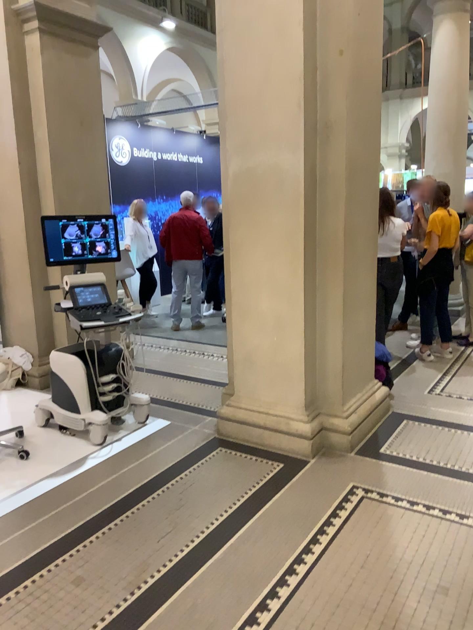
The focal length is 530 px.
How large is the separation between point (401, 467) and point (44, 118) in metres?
3.83

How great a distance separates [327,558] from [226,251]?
6.24 ft

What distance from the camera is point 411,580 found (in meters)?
2.17

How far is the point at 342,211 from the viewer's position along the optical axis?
3303 millimetres

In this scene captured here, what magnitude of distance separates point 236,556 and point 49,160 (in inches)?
139

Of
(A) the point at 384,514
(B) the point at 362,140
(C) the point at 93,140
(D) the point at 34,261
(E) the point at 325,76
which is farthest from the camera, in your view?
(C) the point at 93,140

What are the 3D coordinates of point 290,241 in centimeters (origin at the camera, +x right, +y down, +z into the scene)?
(32, -44, 318)

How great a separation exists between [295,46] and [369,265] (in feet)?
4.57

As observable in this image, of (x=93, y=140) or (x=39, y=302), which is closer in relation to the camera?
(x=39, y=302)

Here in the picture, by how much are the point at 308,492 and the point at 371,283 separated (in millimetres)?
1427

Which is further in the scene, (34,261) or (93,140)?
(93,140)

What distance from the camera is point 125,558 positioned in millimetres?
2363

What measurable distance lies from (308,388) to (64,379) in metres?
1.65

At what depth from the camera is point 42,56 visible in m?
4.32

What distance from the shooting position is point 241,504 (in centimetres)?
277

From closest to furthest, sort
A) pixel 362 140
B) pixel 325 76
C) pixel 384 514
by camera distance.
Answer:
pixel 384 514
pixel 325 76
pixel 362 140

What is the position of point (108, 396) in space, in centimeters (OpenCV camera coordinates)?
(-91, 58, 369)

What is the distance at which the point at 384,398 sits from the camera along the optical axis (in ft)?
12.6

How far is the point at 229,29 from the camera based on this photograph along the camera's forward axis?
3.11m

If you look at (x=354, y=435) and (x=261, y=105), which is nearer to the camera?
(x=261, y=105)

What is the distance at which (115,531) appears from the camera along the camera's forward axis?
8.46ft

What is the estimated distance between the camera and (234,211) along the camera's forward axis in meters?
3.34

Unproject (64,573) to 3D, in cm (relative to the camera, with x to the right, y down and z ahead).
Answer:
(-75, 113, 228)
